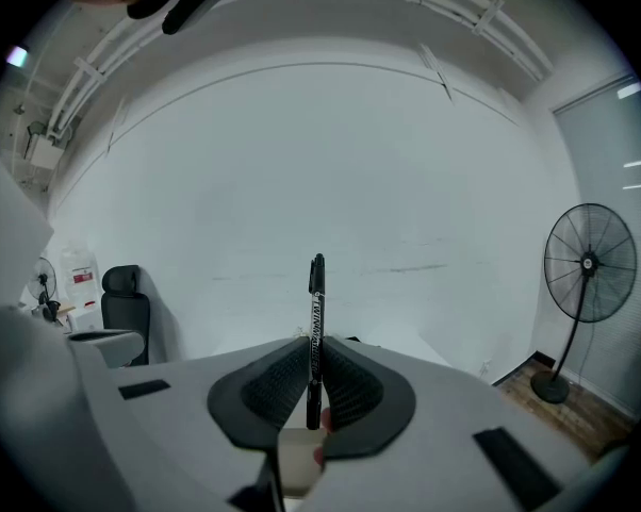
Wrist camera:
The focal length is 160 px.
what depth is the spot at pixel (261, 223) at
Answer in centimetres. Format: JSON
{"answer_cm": 61.3}
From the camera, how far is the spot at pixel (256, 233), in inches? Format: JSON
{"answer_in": 24.2}
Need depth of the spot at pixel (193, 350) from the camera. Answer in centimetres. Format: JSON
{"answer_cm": 63.5}
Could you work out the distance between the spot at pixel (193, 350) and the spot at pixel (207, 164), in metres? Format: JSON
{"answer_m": 0.942}
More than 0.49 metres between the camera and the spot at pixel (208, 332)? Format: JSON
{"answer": true}
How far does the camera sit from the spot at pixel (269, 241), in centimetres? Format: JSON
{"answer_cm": 61.6}
